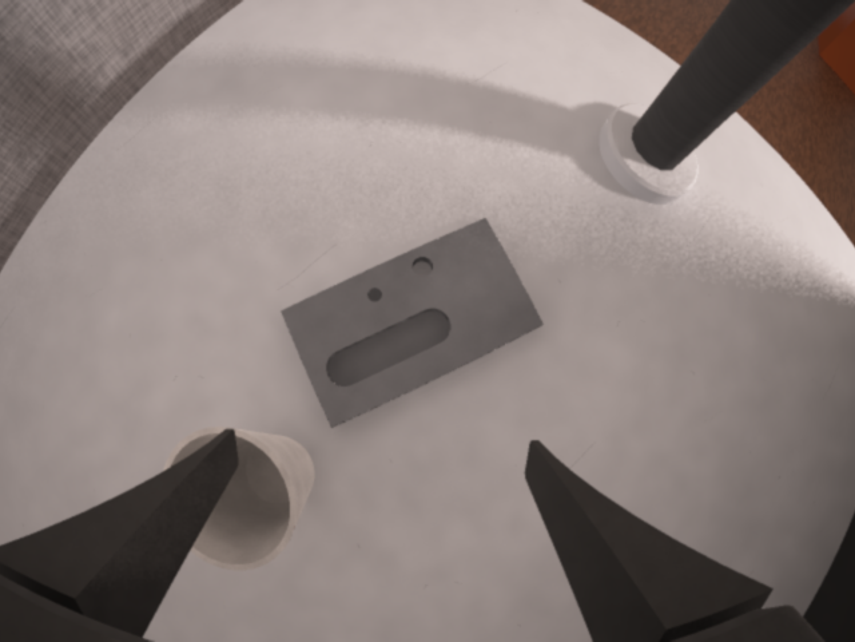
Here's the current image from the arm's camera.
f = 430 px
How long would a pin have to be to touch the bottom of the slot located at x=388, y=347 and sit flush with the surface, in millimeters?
8
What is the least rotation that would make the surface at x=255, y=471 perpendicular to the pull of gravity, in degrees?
0
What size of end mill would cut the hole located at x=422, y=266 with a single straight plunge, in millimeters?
13
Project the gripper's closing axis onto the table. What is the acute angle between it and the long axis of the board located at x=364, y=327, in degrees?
27
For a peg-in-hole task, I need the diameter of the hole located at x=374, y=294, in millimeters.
9
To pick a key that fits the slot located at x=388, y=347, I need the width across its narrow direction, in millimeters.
23
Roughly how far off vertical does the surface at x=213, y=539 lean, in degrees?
7
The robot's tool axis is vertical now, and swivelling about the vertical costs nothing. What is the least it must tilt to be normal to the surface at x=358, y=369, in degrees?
0
